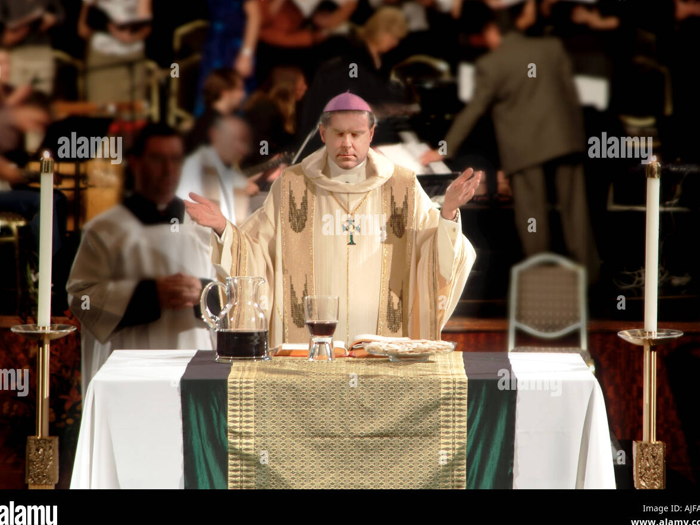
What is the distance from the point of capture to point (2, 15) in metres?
10.3

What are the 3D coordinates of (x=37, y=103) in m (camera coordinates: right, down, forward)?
(-1.72, -0.87, 10.28)

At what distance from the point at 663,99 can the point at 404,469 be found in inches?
206

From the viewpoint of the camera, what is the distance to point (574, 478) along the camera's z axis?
5.53 m

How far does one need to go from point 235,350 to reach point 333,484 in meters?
0.61

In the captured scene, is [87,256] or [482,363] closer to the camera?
[482,363]

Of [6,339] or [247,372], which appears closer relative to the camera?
[247,372]

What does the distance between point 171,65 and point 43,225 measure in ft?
16.1

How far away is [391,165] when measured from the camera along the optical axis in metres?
8.76

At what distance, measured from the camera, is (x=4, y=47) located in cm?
1032

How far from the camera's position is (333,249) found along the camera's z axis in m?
8.59

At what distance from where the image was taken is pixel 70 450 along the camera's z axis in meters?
10.2

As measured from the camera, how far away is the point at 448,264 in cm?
775

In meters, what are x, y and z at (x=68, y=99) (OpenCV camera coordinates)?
(-1.55, -0.90, 10.27)

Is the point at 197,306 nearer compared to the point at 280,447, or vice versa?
the point at 280,447

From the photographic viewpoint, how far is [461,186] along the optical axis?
22.8ft

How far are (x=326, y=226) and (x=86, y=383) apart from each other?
2.06 metres

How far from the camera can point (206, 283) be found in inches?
408

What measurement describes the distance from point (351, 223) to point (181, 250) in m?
1.98

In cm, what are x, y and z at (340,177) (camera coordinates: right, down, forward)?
(-4, -40, 871)
